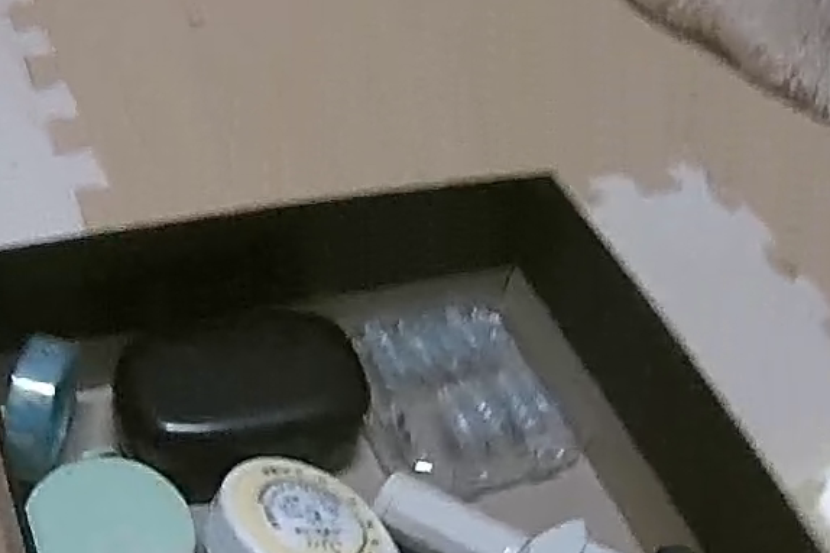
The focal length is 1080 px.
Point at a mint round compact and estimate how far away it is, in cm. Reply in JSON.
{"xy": [110, 534], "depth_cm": 29.3}
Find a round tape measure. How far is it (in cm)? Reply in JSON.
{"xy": [307, 527], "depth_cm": 29.0}
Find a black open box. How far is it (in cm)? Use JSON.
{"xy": [644, 326], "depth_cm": 31.9}
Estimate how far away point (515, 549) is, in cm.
29.6
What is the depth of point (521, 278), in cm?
37.5
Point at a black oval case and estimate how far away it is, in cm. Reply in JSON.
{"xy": [240, 397], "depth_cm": 31.6}
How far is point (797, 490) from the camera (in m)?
0.358
